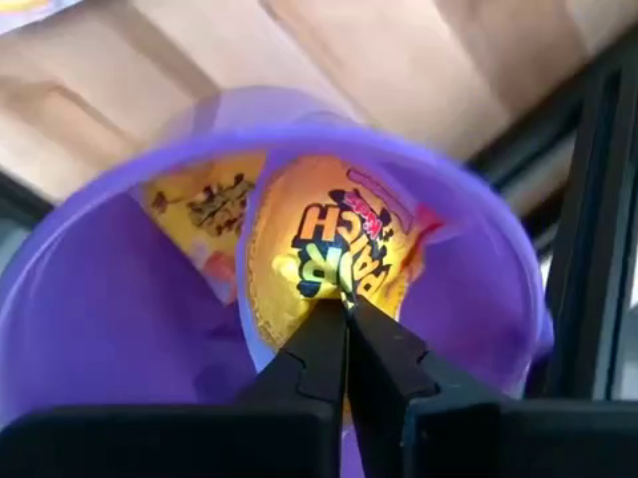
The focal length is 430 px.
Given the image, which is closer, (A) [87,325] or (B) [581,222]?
(A) [87,325]

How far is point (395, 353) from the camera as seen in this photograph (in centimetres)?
7.3

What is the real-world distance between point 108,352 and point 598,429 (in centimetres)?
13.1

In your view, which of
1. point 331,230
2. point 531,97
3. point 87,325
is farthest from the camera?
point 531,97

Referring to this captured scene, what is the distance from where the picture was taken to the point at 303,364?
0.068 metres

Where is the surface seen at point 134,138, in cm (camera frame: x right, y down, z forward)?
(-8.2, -4.5, 19.0)

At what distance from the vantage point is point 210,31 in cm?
17.1

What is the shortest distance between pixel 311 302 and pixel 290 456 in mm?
61

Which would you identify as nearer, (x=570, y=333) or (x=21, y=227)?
(x=570, y=333)

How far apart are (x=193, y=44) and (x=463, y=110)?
0.126 metres

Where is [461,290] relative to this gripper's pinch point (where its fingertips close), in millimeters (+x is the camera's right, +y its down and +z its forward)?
(35, -3, 21)

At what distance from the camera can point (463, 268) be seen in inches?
5.05

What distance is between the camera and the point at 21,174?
7.49 inches

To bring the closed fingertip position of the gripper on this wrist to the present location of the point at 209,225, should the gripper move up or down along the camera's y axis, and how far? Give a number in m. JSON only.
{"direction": "up", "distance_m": 0.023}

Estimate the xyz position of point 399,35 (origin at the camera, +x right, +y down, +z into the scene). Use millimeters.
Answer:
(34, -87, 184)

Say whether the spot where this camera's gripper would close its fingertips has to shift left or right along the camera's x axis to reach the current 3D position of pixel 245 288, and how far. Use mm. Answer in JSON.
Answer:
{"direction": "left", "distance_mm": 25}

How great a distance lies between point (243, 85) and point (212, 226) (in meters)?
0.071

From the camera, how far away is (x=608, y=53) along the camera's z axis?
19.8cm

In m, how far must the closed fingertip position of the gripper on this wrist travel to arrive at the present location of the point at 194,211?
0.070

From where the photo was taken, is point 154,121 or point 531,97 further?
point 531,97

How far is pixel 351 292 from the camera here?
0.099 metres

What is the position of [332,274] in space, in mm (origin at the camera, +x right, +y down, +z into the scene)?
(3, 8, 96)

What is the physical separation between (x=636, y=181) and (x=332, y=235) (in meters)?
0.130

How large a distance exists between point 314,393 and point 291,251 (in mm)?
41

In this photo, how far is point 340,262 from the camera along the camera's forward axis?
0.097 m

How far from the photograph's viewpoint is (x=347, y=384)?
0.296 ft

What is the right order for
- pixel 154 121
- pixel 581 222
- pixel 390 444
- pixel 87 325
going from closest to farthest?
pixel 390 444 → pixel 87 325 → pixel 581 222 → pixel 154 121
